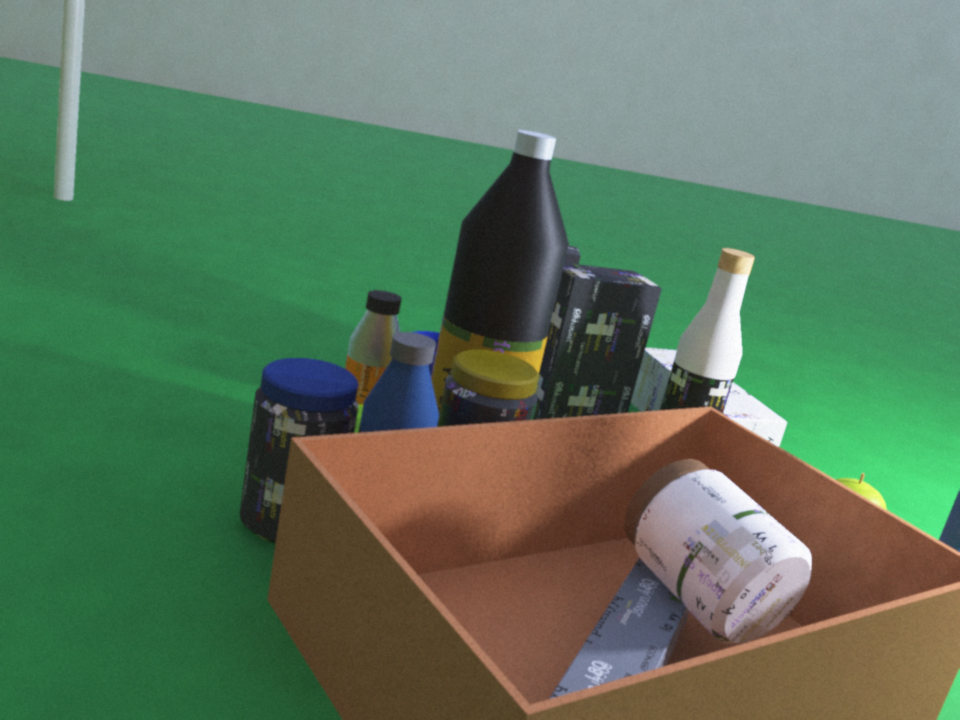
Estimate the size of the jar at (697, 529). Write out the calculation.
Physical span: about 12.7 cm
Opposite edges: (647, 479), (784, 616)
Apparent span = sqrt((784 - 647)^2 + (616 - 479)^2) = 194 px
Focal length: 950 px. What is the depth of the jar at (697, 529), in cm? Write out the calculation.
Depth = focal length * physical span / apparent span = 950 * 12.7 / 194 = 62.2 cm
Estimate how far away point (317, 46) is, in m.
3.058
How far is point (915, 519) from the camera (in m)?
0.976
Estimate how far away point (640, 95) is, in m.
3.310
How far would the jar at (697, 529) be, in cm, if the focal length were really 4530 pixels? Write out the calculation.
Depth = focal length * physical span / apparent span = 4530 * 12.7 / 194 = 296.6 cm
